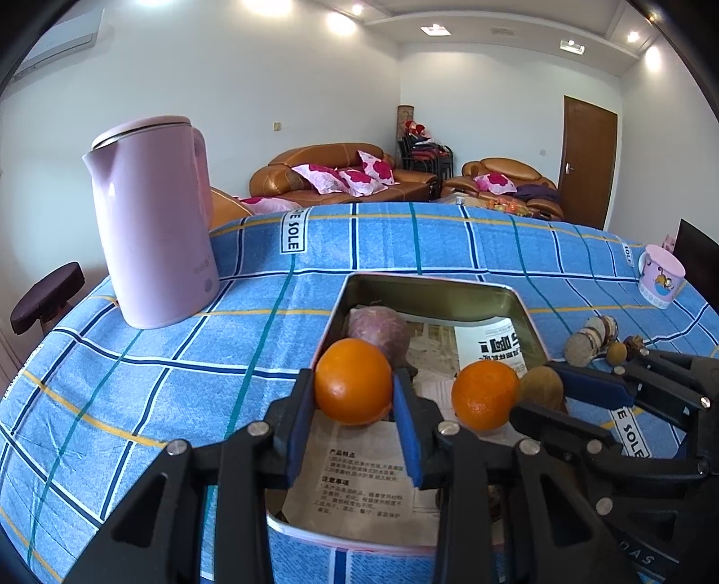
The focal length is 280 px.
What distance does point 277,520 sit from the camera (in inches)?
3.02

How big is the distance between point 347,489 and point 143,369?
0.667ft

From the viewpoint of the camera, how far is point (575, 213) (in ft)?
9.312

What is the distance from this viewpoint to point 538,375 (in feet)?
0.354

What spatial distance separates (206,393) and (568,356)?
0.310 meters

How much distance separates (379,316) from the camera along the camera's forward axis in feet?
0.588

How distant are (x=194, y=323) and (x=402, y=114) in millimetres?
4642

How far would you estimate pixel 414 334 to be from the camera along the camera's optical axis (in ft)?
0.766

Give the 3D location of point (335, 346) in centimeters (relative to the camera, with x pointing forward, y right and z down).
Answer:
(12.0, -0.7, 1.7)

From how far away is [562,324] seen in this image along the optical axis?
0.236 metres

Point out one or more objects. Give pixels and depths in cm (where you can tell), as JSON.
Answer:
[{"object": "metal tin", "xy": [431, 288], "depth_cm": 22.8}, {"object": "orange", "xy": [352, 382], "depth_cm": 10.7}, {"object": "pink mug", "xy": [659, 276]}]

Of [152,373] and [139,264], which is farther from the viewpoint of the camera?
[139,264]

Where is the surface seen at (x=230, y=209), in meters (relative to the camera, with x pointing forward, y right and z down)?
(0.912, -0.451, -0.368)

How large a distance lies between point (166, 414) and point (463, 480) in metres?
0.198

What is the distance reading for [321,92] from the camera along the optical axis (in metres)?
2.347

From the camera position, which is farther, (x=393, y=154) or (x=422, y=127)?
(x=393, y=154)

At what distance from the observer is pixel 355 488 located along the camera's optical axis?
12.8cm

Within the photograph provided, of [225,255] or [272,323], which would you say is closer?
[272,323]
